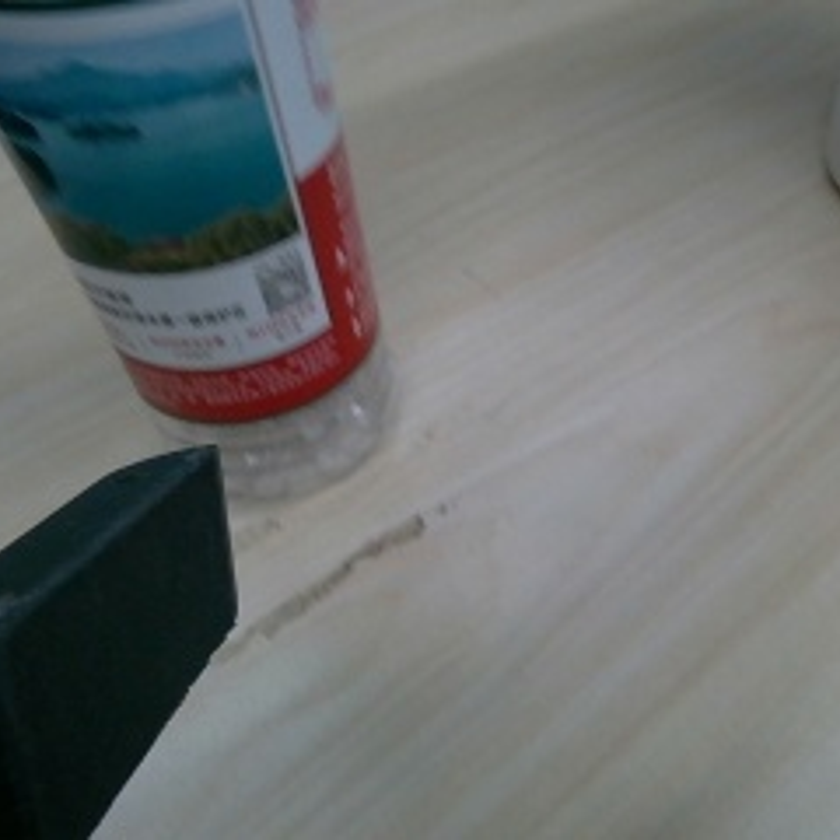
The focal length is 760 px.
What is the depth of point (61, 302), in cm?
25.1
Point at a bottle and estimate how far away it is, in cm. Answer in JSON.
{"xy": [159, 103], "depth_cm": 11.7}
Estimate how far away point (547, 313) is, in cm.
24.6
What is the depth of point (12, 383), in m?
0.229
